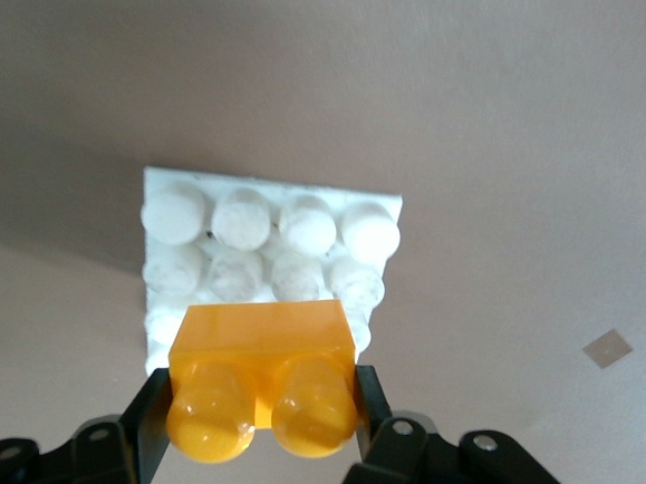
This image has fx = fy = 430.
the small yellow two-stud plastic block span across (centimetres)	6.3
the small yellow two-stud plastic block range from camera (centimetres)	14.8
